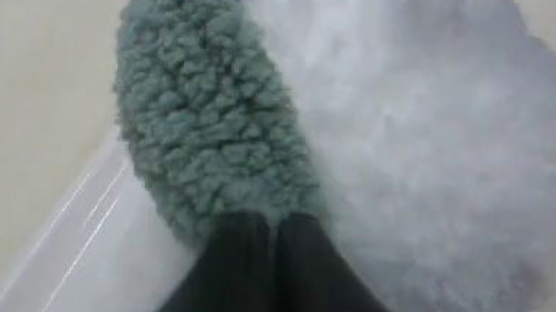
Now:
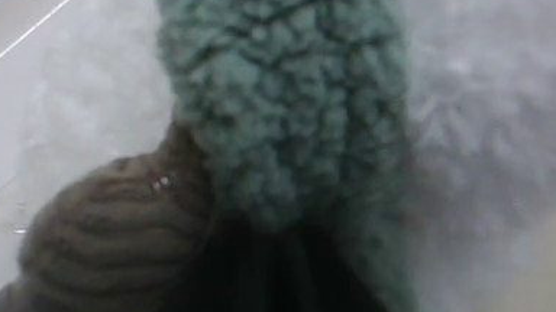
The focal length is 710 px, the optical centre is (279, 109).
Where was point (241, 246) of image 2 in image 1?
on the gripper
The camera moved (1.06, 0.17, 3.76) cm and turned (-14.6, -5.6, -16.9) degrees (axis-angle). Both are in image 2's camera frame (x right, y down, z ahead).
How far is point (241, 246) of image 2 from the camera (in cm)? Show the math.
Same point in image 1: it moves with the camera, so can't triangulate
Depth by eye: about 10.2 cm
